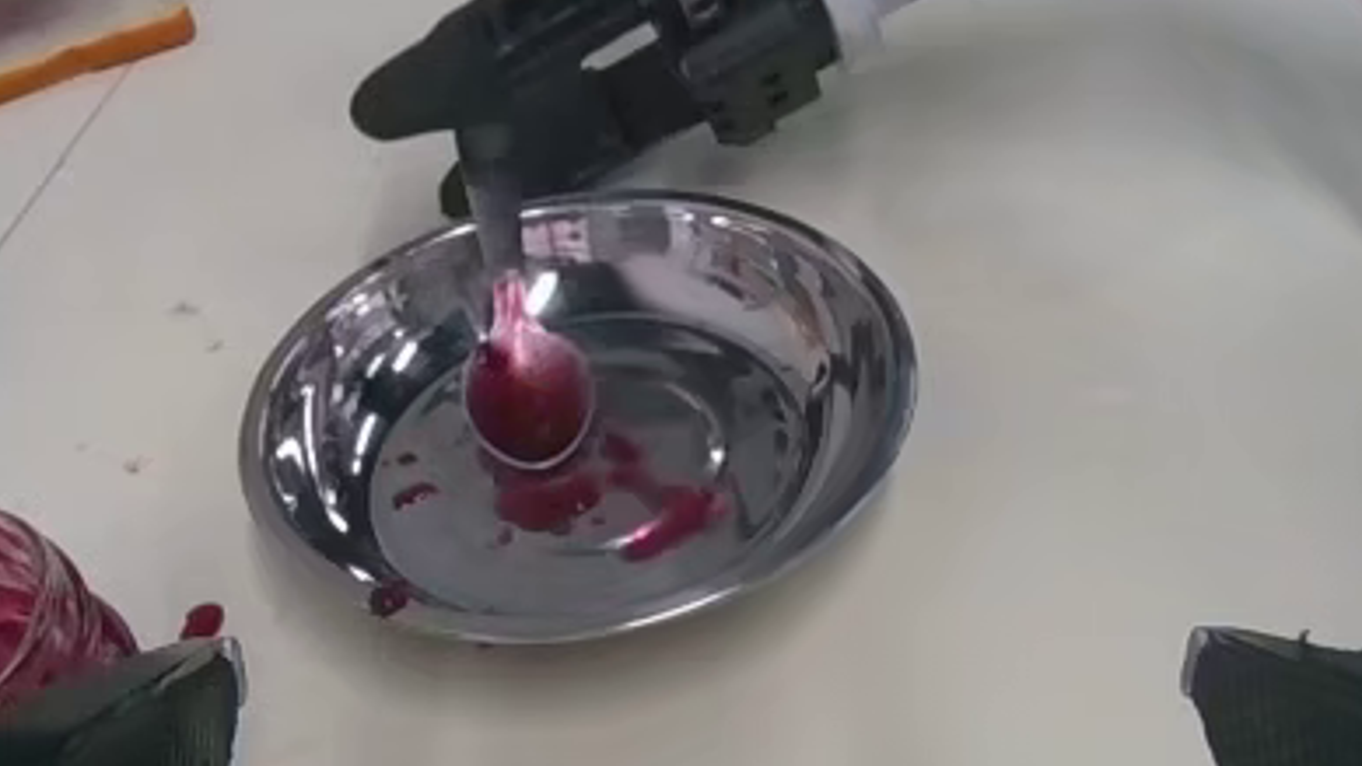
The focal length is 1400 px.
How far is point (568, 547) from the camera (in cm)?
29.1
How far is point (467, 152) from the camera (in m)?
0.34
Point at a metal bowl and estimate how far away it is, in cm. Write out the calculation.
Location: (751, 355)
Edges: (251, 499), (907, 335)
Apparent size = √((907 - 251)² + (499 - 335)²) = 676 px
True size ≈ 13.9 cm
Depth = focal length · true size / apparent size = 1400 · 13.9 / 676 = 28.8 cm
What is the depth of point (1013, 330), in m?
0.32
